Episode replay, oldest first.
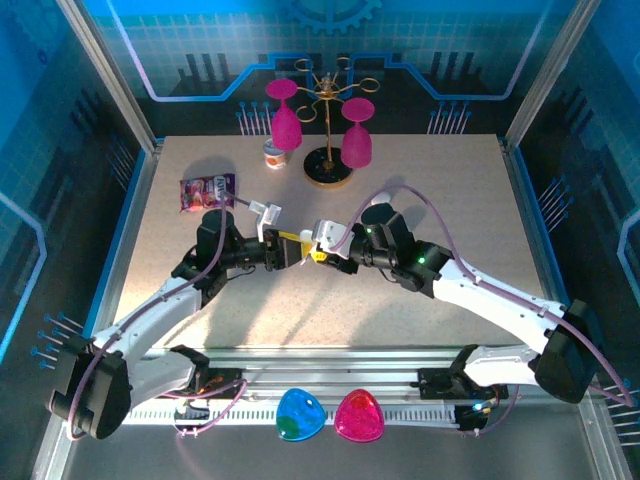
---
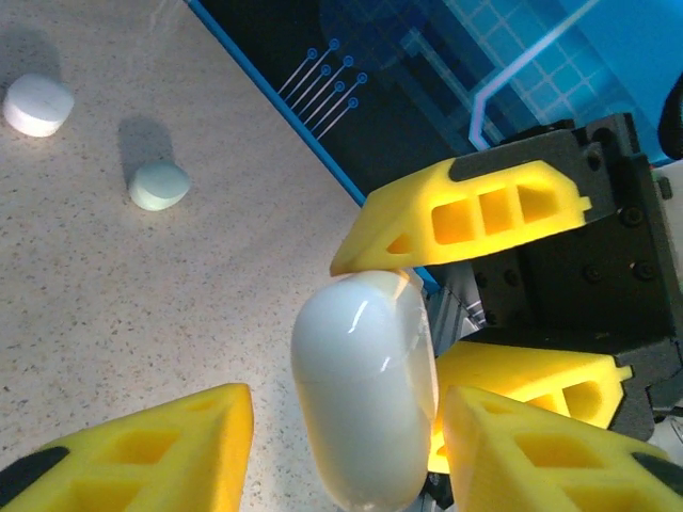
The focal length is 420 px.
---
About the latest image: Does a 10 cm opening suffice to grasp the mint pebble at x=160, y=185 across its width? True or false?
True

